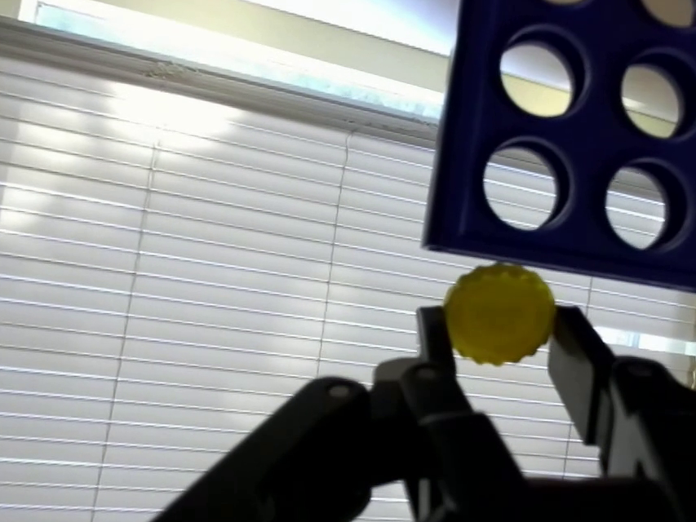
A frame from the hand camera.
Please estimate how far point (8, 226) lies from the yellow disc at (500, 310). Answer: 0.565 metres.
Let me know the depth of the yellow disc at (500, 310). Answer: 0.153 metres.
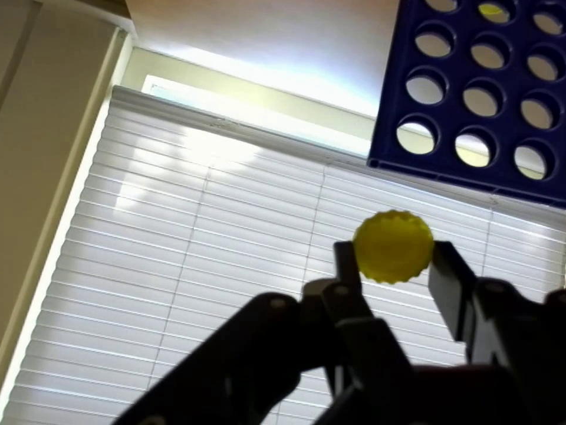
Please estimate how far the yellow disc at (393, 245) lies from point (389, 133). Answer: 0.115 metres.
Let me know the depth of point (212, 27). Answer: 0.618 metres.
